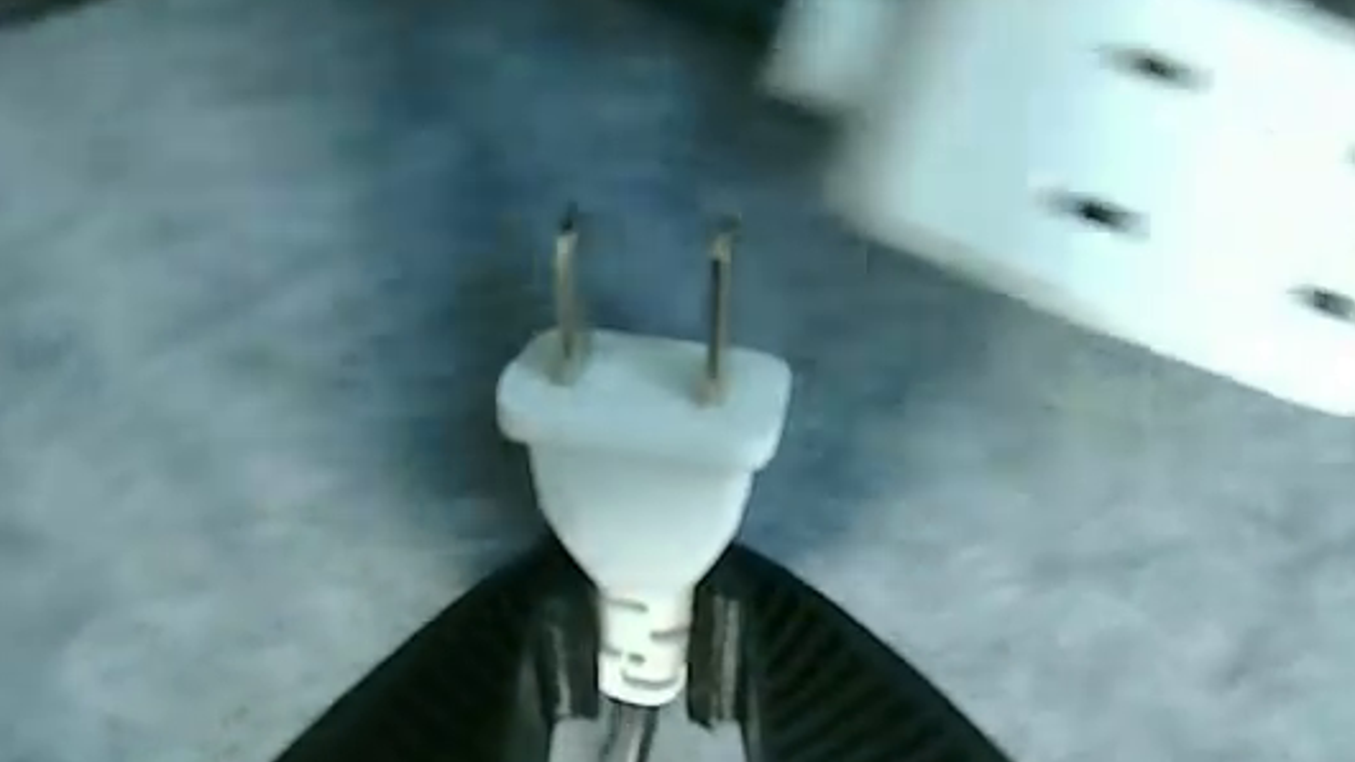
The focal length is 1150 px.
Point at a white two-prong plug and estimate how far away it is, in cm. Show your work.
Location: (645, 430)
Opposite edges: (499, 397), (747, 493)
Apparent size = sqrt((747 - 499)**2 + (493 - 397)**2) = 266 px
Real size ~ 2.4 cm
Distance = focal length * real size / apparent size = 1150 * 2.4 / 266 = 10.4 cm
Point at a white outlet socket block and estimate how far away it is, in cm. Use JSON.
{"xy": [1100, 124], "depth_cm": 9.9}
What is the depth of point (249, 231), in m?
0.116
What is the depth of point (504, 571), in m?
0.124
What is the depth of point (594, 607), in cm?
11.9
